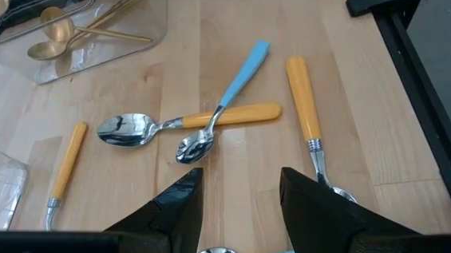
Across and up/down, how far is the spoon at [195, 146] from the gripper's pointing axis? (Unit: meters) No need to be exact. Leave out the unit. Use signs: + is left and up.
0.03, -0.03

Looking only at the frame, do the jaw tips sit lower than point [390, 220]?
no

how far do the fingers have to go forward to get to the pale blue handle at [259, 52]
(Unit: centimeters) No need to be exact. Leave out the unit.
20

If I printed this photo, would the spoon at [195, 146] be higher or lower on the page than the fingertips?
higher

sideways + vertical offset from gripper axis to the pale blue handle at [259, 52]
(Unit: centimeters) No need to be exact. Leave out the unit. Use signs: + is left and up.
-4, 5

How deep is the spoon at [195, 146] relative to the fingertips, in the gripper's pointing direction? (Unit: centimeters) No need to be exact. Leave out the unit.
12

